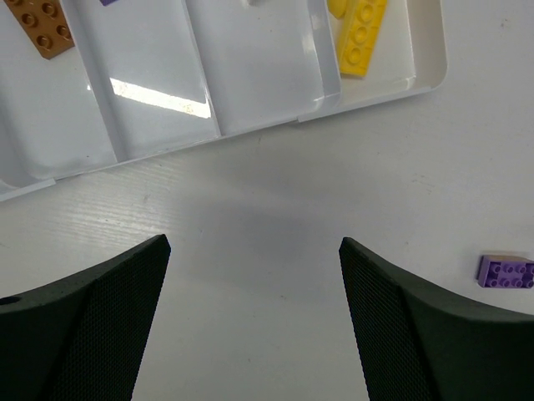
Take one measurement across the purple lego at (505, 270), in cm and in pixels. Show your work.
Actual span ≈ 3.5 cm
Opposite edges: (504, 288), (506, 255)
Span in pixels = sqrt((506 - 504)^2 + (288 - 255)^2) = 33 px
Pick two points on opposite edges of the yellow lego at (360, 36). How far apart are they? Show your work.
Actual span ≈ 3.4 cm
Opposite edges: (339, 31), (377, 40)
Span in pixels = sqrt((377 - 339)^2 + (40 - 31)^2) = 39 px
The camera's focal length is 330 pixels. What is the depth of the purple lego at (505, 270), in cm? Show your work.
Distance from the camera = focal length * actual span / span in pixels = 330 * 3.5 / 33 = 35.0 cm
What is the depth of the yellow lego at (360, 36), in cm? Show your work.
Distance from the camera = focal length * actual span / span in pixels = 330 * 3.4 / 39 = 28.8 cm
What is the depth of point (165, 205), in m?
0.288
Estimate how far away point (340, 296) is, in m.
0.337
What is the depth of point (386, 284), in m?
0.093
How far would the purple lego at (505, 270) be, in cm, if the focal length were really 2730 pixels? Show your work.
Distance from the camera = focal length * actual span / span in pixels = 2730 * 3.5 / 33 = 289.5 cm
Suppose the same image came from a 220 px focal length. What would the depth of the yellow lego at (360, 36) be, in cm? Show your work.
Distance from the camera = focal length * actual span / span in pixels = 220 * 3.4 / 39 = 19.2 cm
